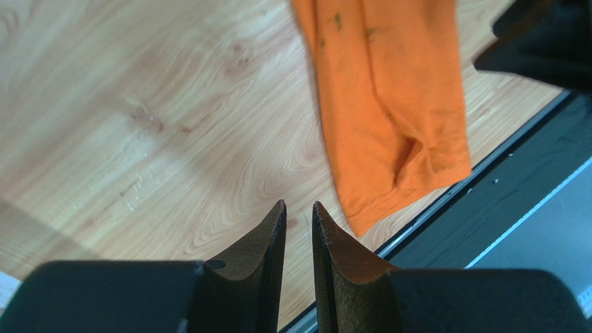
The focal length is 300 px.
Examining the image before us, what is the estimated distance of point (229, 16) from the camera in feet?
0.747

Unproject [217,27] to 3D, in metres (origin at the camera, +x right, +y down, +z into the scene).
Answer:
(-0.063, -0.108, 0.228)

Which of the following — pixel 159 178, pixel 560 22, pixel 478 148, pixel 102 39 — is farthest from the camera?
pixel 478 148

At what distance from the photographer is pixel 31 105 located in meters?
0.209

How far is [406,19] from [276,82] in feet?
0.430

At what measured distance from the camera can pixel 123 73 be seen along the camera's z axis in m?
0.219

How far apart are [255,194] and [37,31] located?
199 millimetres

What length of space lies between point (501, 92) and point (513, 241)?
25.0 centimetres

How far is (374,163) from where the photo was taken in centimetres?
31.5

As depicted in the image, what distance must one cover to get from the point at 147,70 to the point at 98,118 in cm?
5.2

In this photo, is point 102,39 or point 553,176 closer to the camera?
point 102,39

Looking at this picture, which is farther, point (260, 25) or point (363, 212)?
point (363, 212)

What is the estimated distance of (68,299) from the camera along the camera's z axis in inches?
1.22

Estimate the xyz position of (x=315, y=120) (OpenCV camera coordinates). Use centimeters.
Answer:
(1.4, -4.6, 28.3)

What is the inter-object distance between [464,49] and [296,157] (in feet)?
0.678

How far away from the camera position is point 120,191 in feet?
0.820

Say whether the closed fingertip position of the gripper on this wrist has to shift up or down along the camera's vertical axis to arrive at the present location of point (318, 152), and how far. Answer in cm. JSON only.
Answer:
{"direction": "up", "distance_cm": 3.6}

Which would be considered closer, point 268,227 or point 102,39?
point 268,227

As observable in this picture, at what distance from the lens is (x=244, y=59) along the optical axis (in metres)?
0.243

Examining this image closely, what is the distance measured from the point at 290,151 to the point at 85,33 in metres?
0.178

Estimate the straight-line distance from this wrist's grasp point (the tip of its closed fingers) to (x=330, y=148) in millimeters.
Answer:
155

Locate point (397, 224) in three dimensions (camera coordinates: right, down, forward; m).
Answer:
(0.120, 0.068, 0.370)

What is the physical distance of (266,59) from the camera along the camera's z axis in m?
0.248

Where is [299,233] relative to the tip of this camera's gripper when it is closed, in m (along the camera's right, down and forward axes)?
(0.000, 0.051, 0.177)

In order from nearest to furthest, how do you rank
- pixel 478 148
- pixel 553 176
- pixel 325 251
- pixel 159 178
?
pixel 325 251
pixel 159 178
pixel 478 148
pixel 553 176

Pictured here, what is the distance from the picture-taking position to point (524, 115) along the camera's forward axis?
1.217 feet

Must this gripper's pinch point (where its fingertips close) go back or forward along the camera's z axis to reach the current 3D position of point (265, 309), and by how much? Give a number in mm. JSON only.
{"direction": "back", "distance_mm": 86}
